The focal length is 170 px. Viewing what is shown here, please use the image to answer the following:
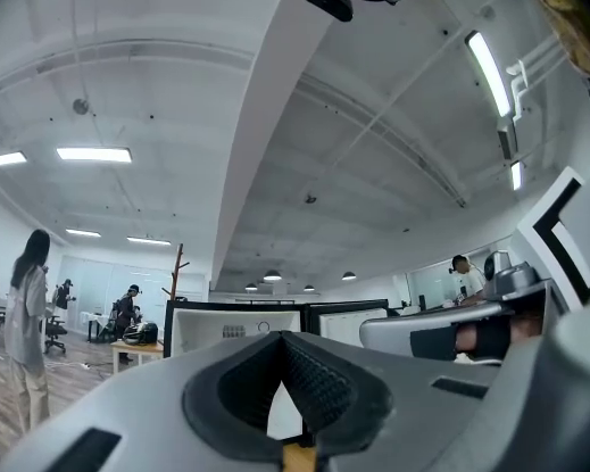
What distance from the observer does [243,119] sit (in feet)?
2.691

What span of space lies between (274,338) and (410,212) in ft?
17.576

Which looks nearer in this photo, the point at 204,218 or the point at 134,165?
the point at 134,165

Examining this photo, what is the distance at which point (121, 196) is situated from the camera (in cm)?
284.1

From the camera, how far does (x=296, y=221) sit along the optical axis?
4506mm

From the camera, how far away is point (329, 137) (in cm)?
241.0

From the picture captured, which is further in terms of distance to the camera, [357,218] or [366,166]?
[357,218]

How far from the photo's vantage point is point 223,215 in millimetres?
1644

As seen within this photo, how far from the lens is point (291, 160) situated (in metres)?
2.806

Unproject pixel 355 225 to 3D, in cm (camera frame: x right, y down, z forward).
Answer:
(173.3, -30.6, 487.5)

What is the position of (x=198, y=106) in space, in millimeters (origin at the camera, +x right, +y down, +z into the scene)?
(-1204, -1734, 1769)

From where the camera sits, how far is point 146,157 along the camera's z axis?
223.6 centimetres

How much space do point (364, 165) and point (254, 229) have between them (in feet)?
10.374

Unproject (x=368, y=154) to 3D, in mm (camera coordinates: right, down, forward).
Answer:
(1251, -1383, 2704)

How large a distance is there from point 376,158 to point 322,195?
130.1cm

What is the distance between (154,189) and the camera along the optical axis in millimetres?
2961

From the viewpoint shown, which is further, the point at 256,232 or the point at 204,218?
the point at 256,232

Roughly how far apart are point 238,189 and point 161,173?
255.8 cm

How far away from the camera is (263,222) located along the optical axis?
14.590ft

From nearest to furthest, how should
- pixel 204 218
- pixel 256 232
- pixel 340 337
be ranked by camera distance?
pixel 340 337, pixel 204 218, pixel 256 232

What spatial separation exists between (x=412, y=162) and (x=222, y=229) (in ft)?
10.541

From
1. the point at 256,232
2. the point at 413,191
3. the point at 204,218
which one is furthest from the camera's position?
the point at 256,232

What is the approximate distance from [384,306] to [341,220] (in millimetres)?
4100
